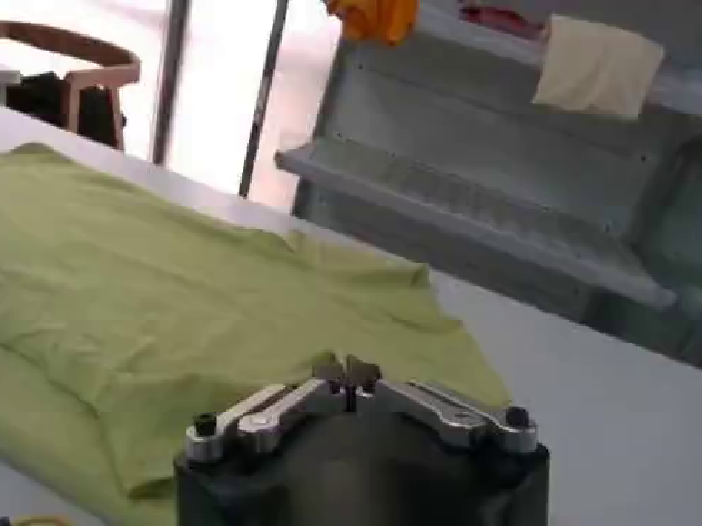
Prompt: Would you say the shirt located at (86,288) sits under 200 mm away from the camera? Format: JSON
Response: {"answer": false}

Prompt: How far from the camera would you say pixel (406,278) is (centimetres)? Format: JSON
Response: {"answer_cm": 48.0}

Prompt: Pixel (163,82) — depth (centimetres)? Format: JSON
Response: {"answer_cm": 174.8}

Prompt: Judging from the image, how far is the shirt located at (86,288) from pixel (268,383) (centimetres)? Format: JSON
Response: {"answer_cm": 14.5}

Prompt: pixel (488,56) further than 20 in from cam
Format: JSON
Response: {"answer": true}

